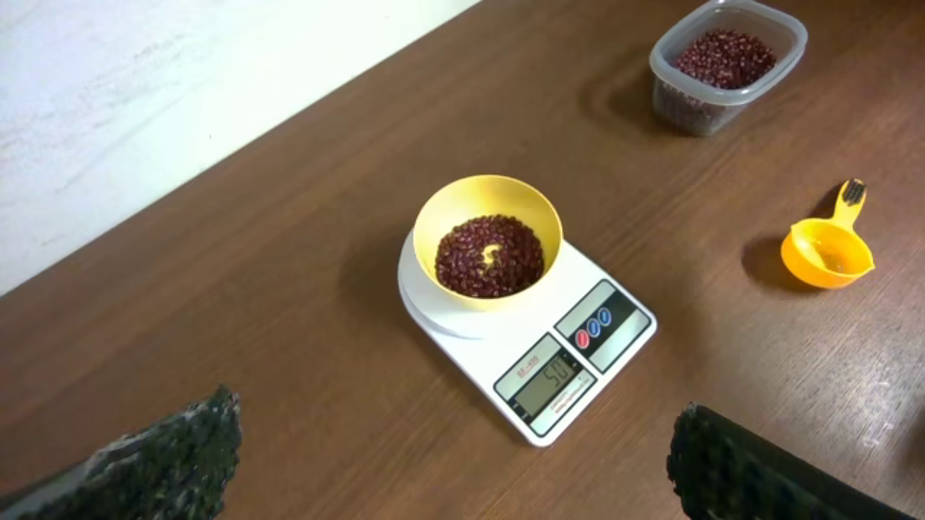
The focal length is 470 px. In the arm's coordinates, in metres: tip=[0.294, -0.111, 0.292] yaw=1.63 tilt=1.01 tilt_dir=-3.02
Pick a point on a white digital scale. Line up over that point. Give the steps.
White digital scale: pixel (541, 354)
Where the gripper would land: (502, 513)
Error right in the picture ≈ 0.037 m
Error up in the picture ≈ 0.116 m
Picture right, in the arm's axes = (cos(yaw), sin(yaw)) = (cos(1.63), sin(1.63)) = (-0.059, 0.998)
Picture up, in the arm's axes = (-sin(yaw), cos(yaw)) = (-0.998, -0.059)
Move = error right * picture right + error up * picture up = 0.037 * (-0.059, 0.998) + 0.116 * (-0.998, -0.059) = (-0.118, 0.030) m
Target = tip + move = (0.294, -0.111) + (-0.118, 0.030) = (0.176, -0.081) m
Length of the move = sqrt((-0.118)^2 + 0.030^2) = 0.122 m
Already lined up (within 0.02 m)? 0.122 >= 0.02, so no
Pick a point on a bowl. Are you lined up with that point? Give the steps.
Bowl: pixel (483, 195)
Where the gripper would land: (502, 513)
Error right in the picture ≈ -0.005 m
Error up in the picture ≈ 0.247 m
Picture right, in the arm's axes = (cos(yaw), sin(yaw)) = (cos(1.63), sin(1.63)) = (-0.059, 0.998)
Picture up, in the arm's axes = (-sin(yaw), cos(yaw)) = (-0.998, -0.059)
Move = error right * picture right + error up * picture up = -0.005 * (-0.059, 0.998) + 0.247 * (-0.998, -0.059) = (-0.246, -0.020) m
Target = tip + move = (0.294, -0.111) + (-0.246, -0.020) = (0.048, -0.131) m
Length of the move = sqrt((-0.246)^2 + (-0.020)^2) = 0.247 m
Lined up (within 0.02 m)? 0.247 >= 0.02, so no
